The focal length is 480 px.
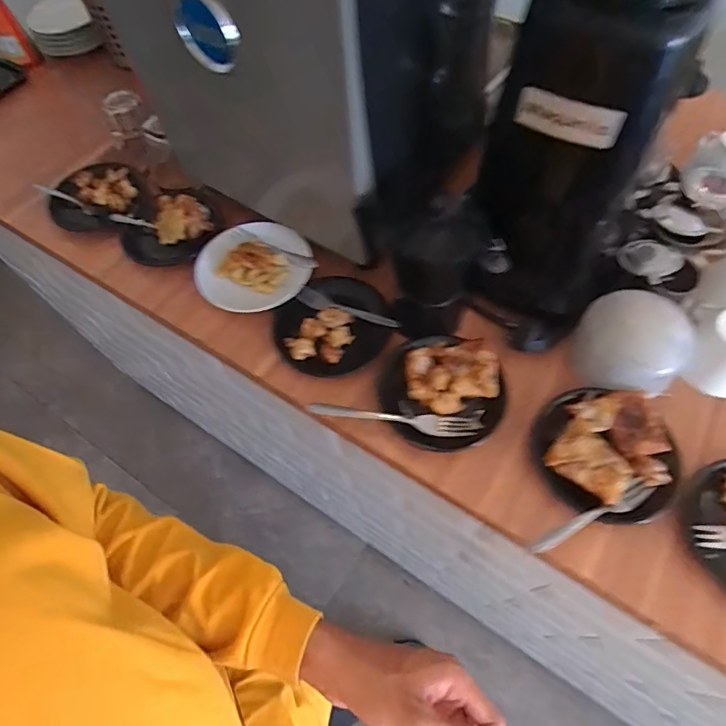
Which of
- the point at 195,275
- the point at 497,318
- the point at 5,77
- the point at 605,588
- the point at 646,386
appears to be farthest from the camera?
the point at 5,77

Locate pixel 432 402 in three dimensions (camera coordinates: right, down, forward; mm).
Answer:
(76, 43, 532)

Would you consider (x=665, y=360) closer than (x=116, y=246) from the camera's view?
Yes

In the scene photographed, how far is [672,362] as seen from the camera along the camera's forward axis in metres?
0.492

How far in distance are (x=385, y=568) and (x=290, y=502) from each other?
349mm

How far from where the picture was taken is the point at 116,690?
0.798ft

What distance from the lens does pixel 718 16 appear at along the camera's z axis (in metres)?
1.339

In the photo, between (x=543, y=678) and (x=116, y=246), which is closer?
(x=116, y=246)

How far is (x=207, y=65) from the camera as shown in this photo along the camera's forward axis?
1.662 ft

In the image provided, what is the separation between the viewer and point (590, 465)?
48.2 cm

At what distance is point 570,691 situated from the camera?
3.780ft

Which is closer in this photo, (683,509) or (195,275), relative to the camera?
(683,509)

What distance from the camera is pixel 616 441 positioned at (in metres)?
0.498

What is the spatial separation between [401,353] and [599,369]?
0.707 ft

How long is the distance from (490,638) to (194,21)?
136.1 cm

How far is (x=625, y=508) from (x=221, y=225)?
599 mm

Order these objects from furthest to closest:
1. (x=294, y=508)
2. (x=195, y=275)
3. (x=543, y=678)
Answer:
(x=294, y=508) > (x=543, y=678) > (x=195, y=275)

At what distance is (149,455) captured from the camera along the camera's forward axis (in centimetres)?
175.7

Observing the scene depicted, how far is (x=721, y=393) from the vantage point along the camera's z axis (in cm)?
53.3

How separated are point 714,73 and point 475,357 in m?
1.541

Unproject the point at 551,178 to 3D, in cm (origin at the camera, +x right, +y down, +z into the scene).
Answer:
(20.4, -19.9, 52.5)

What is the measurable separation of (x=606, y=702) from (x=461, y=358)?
1.080 metres

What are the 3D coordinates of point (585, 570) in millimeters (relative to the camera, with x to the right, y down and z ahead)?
(210, 196, 456)
